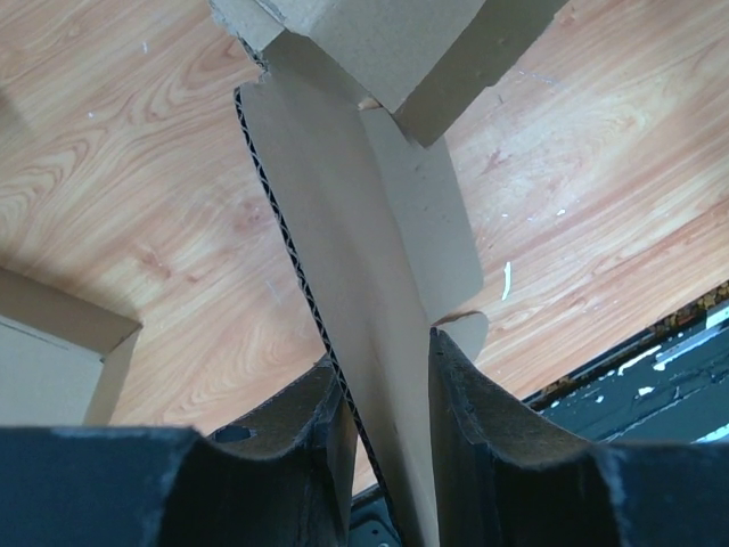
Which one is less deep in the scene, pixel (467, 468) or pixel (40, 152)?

Pixel (467, 468)

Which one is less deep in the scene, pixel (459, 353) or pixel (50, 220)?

Pixel (459, 353)

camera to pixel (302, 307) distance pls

Approx. 42.0 cm

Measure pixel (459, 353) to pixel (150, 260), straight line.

Approx. 35.1 cm

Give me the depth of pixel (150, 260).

Approx. 40.8 cm

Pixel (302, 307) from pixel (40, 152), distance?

Approx. 22.7 cm

